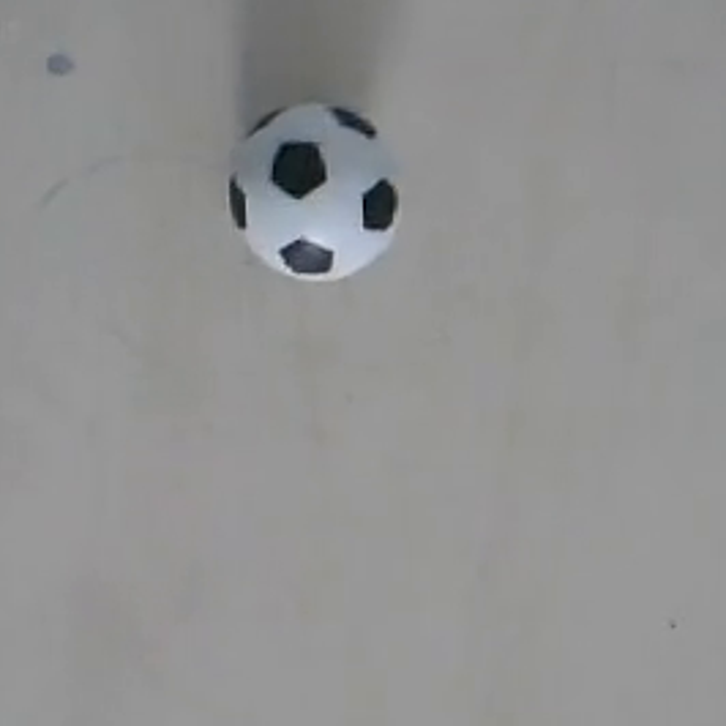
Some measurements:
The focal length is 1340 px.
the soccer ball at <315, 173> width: 3.3 centimetres
